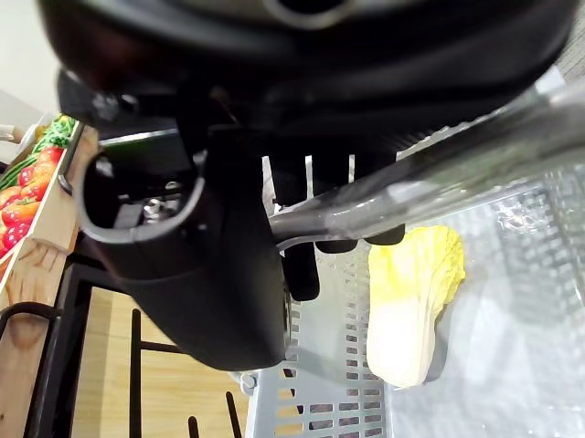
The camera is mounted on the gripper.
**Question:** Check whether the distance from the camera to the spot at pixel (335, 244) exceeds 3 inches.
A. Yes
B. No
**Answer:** A

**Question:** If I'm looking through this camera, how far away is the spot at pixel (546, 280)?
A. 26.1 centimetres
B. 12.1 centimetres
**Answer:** A

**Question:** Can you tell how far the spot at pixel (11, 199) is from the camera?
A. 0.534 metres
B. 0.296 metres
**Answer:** A

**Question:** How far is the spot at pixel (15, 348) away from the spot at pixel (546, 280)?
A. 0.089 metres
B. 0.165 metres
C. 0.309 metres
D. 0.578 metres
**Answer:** D

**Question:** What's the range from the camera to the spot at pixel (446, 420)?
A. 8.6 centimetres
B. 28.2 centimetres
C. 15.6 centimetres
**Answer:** B

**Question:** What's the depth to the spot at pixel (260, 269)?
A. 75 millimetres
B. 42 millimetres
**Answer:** A

